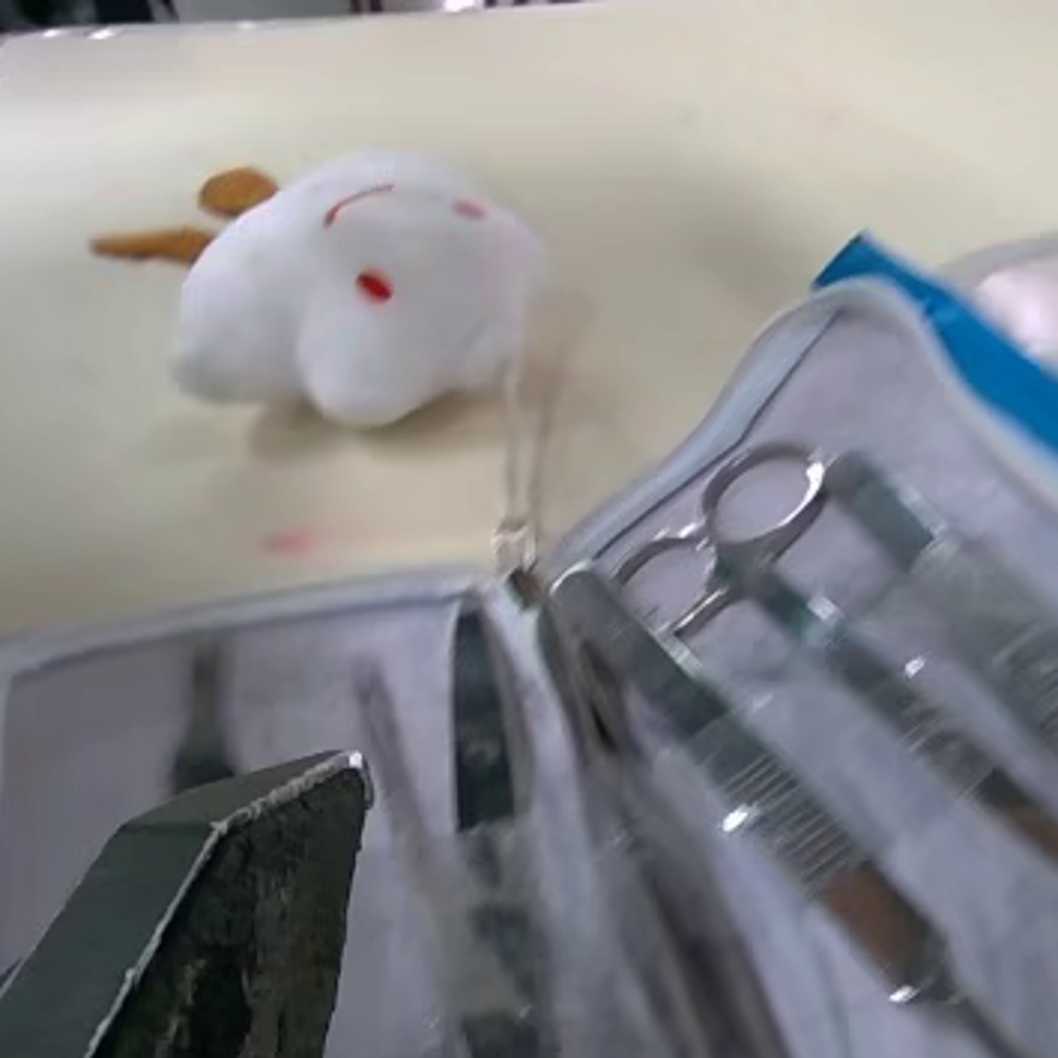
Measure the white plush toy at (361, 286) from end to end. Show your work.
Actual size ≈ 7.3 cm
Edges: (197, 257), (524, 315)
Size in the image = √((524 − 197)² + (315 − 257)²) = 332 px
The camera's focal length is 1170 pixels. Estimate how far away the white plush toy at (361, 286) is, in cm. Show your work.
Depth = focal length × actual size ÷ size in the image = 1170 × 7.3 ÷ 332 = 25.7 cm
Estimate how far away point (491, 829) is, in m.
0.168
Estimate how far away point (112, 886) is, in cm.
6.8
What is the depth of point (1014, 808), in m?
0.141
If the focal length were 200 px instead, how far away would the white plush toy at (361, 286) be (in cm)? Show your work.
Depth = focal length × actual size ÷ size in the image = 200 × 7.3 ÷ 332 = 4.4 cm
